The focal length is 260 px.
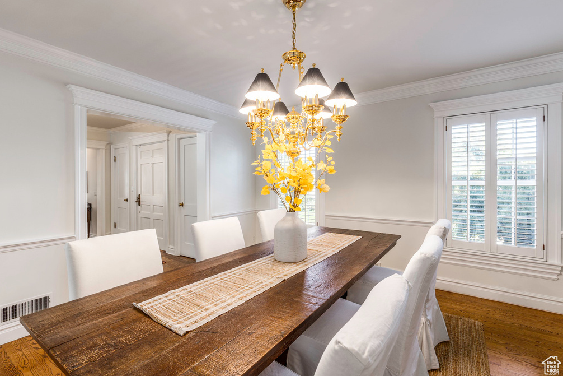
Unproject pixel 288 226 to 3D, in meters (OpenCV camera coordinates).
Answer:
(0.04, 0.23, 1.61)

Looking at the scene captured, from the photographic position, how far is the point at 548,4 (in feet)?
5.94

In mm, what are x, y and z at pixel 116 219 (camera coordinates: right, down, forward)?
(-3489, 661, 5561)

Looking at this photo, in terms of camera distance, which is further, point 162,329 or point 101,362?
point 162,329

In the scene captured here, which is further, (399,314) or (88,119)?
(88,119)

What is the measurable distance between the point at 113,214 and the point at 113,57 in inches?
161

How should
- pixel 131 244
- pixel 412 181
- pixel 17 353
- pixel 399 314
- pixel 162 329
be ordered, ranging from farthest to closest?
pixel 412 181 > pixel 17 353 > pixel 131 244 > pixel 162 329 > pixel 399 314

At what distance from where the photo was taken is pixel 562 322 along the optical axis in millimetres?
2429

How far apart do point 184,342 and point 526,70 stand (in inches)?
148

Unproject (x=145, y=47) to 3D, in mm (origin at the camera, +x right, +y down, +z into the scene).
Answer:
(-1185, -1226, 2307)

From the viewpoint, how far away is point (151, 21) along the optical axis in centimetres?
195

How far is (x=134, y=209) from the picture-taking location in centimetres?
517

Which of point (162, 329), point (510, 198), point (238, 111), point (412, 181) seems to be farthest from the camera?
point (238, 111)

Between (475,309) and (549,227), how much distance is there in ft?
3.51

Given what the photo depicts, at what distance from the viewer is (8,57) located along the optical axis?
83.9 inches

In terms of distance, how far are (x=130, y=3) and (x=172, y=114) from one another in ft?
5.31

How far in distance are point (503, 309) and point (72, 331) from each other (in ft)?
11.6

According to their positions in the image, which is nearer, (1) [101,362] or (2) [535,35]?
(1) [101,362]

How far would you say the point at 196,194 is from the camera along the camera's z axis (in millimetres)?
4221

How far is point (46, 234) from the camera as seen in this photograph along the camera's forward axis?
91.5 inches

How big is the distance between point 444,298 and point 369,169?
1.73m

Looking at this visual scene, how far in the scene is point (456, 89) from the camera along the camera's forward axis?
3.07m

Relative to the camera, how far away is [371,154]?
3.60m
